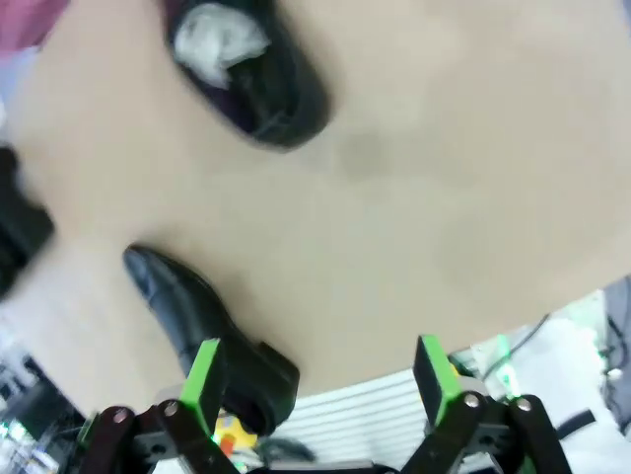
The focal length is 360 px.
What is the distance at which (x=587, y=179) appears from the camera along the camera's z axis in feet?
0.869

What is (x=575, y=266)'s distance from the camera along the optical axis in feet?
0.994

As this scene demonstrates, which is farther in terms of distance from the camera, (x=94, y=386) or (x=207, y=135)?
(x=94, y=386)

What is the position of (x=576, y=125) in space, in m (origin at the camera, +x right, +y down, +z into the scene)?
(0.234, -0.107, 0.248)

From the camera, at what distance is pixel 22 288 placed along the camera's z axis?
54.9cm

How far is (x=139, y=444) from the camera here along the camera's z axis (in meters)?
0.084

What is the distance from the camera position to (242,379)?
1.197 ft

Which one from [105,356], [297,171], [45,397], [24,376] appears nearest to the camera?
[297,171]

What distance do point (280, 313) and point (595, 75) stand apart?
416 millimetres

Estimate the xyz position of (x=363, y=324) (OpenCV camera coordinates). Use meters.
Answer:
(0.053, 0.088, 0.391)

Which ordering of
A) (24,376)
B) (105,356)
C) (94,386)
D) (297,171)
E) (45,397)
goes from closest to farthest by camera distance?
(297,171) → (105,356) → (94,386) → (45,397) → (24,376)

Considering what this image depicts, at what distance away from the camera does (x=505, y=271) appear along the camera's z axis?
32.5 cm

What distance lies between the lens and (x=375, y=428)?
26.23 inches

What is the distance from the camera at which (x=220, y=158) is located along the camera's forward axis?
34.0cm

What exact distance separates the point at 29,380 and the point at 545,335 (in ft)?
15.049

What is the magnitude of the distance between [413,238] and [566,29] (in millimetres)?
249

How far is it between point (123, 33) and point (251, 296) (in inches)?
13.16

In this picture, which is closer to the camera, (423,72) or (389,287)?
(423,72)

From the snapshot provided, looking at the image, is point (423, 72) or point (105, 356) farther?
point (105, 356)

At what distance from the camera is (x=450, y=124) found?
0.917 ft

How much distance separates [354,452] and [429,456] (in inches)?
30.75

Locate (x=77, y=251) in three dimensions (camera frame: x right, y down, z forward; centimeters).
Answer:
(-35.3, 0.9, 45.0)

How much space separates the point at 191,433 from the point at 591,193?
1.196 feet
